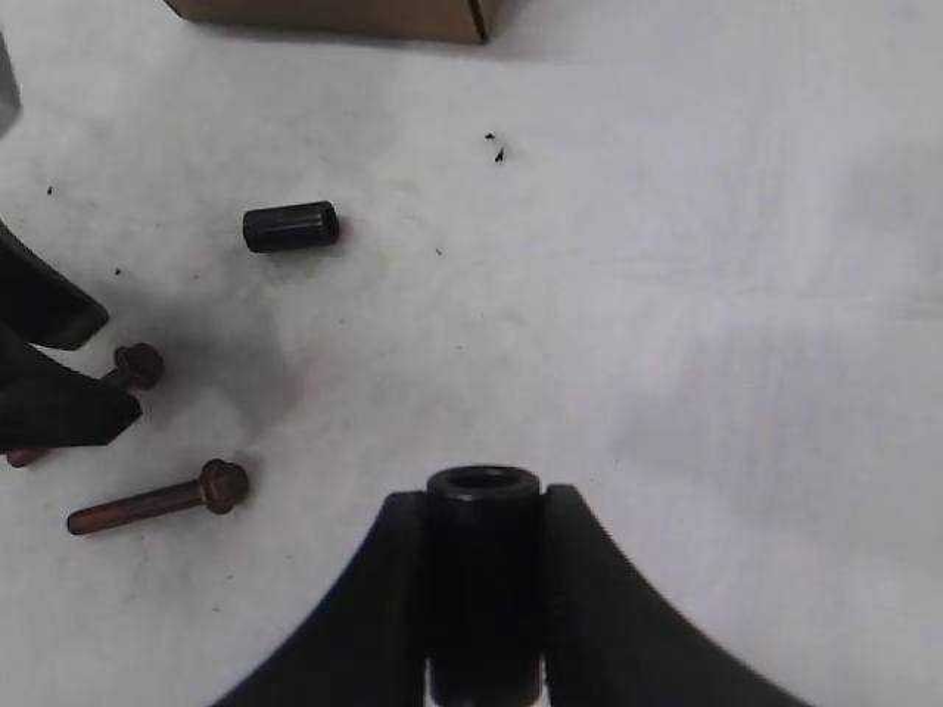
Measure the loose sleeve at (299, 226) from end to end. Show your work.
Actual size ≈ 3.5 cm
Opposite edges: (244, 233), (337, 222)
Size in pixels = √((337 − 244)² + (233 − 222)²) = 94 px
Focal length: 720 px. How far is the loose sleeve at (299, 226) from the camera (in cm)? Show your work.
Distance = focal length × actual size ÷ size in pixels = 720 × 3.5 ÷ 94 = 26.8 cm
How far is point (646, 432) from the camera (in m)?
0.240
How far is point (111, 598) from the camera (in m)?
0.267
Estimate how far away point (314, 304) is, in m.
0.274
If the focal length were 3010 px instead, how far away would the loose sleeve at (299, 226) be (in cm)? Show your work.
Distance = focal length × actual size ÷ size in pixels = 3010 × 3.5 ÷ 94 = 112.1 cm
